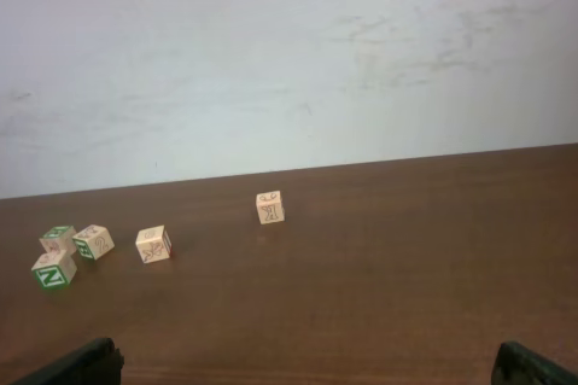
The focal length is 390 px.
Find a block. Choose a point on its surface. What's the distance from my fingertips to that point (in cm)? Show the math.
Where the fingertips would meet: at (303, 359), depth ≈ 9.5 cm
Block: at (94, 241), depth ≈ 47.8 cm
Forward = object depth - fingertip depth = 47.8 - 9.5 = 38.3 cm
Right of the fingertips ≈ -25.7 cm
Down from the fingertips ≈ -0.3 cm
Total distance = sqrt(forward^2 + right^2 + down^2) = sqrt(38.3^2 + (-25.7)^2 + (-0.3)^2) = 46.1 cm
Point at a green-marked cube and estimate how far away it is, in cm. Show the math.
Position in the image: (54, 269)
Edges: (46, 254), (64, 287)
Apparent size = sqrt((64 - 46)^2 + (287 - 254)^2) = 38 px
Actual size ≈ 4.3 cm
Depth = focal length * actual size / apparent size = 390 * 4.3 / 38 = 44.1 cm
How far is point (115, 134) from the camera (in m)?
0.637
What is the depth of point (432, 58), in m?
0.535
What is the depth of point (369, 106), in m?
0.578
